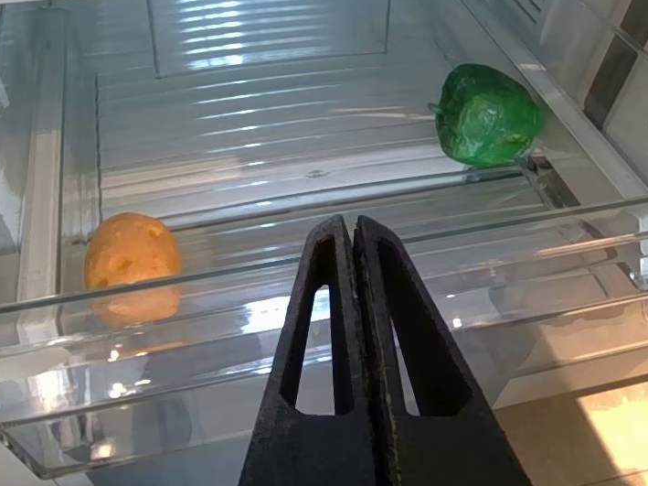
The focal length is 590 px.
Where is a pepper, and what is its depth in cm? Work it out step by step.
Position in the image: (488, 114)
Endpoints: (440, 93), (531, 147)
Size in the image = sqrt((531 - 440)**2 + (147 - 93)**2) = 106 px
Real size ~ 8.7 cm
Distance = focal length * real size / size in the image = 590 * 8.7 / 106 = 48.4 cm
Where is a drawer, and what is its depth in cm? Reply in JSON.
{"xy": [470, 243], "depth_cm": 29.4}
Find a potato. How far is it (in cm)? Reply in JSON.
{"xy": [132, 253], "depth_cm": 36.2}
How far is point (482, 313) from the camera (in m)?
0.329
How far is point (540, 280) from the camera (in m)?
0.322
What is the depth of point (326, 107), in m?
0.560
